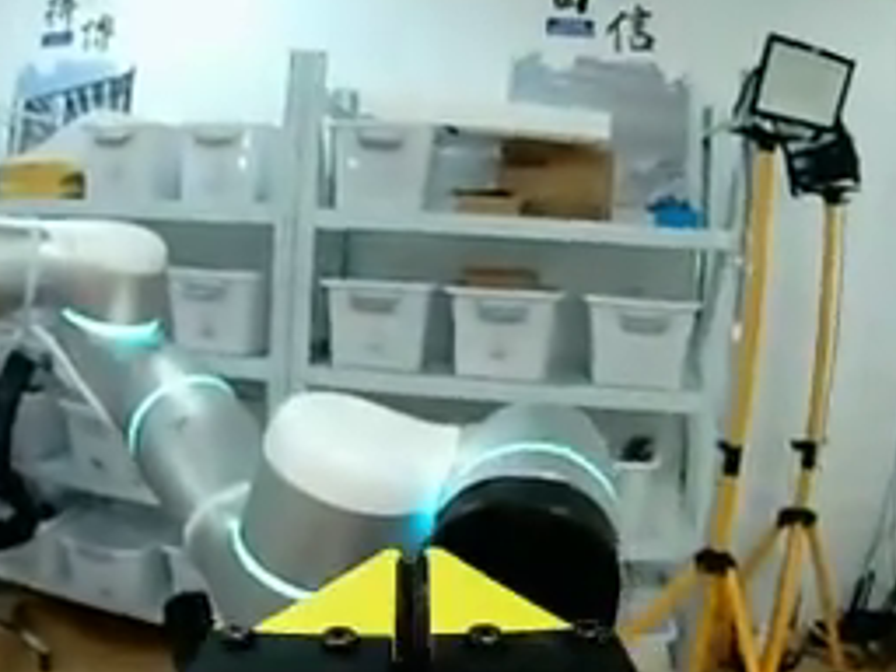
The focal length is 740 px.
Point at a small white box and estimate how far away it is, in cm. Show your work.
Location: (383, 320)
Edge pixels: (330, 325), (428, 325)
Apparent span = 428 − 330 = 98 px
Real span ≈ 25.6 cm
Distance from the camera = focal length × real span ÷ apparent span = 740 × 25.6 ÷ 98 = 193.3 cm
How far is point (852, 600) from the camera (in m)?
2.165
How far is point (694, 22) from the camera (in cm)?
225.5
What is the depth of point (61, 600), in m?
2.217
